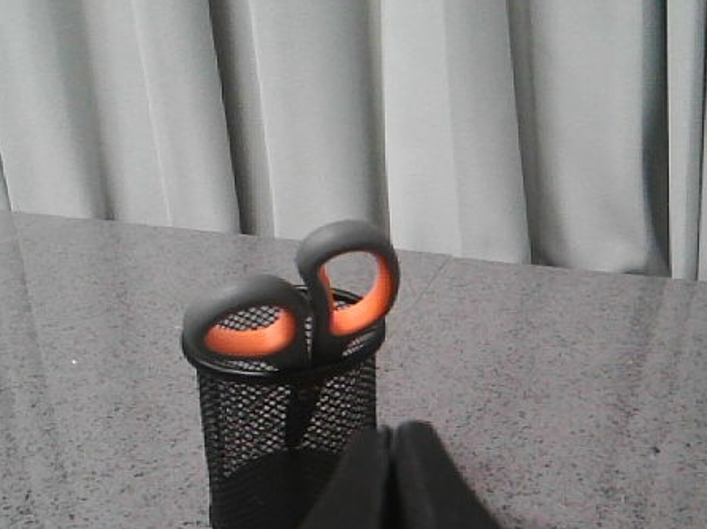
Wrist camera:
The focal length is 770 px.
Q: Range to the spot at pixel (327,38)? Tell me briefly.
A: Somewhere near 0.668 m.
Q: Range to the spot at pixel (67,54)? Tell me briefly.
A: Somewhere near 0.778 m.
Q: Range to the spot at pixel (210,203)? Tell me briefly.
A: Somewhere near 0.760 m.
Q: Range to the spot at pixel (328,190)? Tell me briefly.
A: Somewhere near 0.714 m.
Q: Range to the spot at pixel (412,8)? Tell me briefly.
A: Somewhere near 0.620 m.
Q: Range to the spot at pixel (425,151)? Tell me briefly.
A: Somewhere near 0.658 m.
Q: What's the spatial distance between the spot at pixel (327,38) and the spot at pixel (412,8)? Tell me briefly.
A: About 0.085 m apart.
